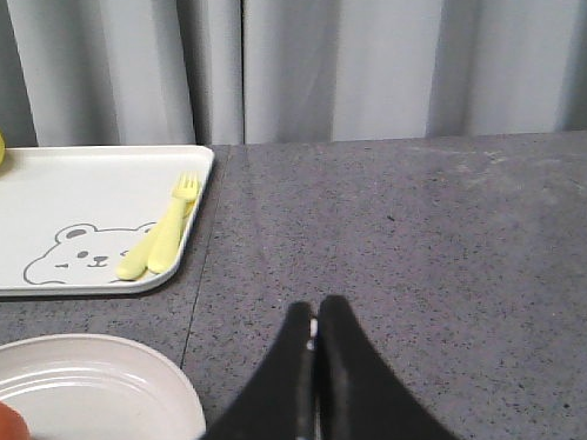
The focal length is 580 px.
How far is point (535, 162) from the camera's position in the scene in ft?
2.120

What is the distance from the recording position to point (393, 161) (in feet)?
2.166

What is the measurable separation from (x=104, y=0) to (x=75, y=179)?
0.202 metres

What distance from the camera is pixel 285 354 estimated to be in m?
0.092

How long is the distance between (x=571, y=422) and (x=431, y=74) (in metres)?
0.448

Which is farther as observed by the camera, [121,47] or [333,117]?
[333,117]

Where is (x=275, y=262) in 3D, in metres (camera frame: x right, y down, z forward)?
(-0.015, 0.036, 0.497)

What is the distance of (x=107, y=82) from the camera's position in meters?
0.705

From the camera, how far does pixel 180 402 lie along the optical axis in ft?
1.131

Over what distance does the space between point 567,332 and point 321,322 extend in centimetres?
36.8

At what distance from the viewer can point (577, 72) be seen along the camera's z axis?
0.706 m

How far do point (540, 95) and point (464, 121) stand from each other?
97mm

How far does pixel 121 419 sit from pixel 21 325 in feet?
0.435

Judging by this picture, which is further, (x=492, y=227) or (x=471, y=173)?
(x=471, y=173)

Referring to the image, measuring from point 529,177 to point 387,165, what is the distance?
0.153 m

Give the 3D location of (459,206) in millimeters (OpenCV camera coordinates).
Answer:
(164, -13, 569)

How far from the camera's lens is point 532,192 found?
58.8cm

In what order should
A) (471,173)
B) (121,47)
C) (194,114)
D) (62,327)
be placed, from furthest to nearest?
(194,114) → (121,47) → (471,173) → (62,327)

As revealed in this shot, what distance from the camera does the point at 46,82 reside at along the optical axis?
68.0 cm

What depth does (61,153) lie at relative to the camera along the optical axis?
0.681 meters

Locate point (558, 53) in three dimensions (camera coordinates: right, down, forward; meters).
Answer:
(0.320, -0.201, 0.685)

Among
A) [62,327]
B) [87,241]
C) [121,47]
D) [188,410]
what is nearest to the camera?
[188,410]
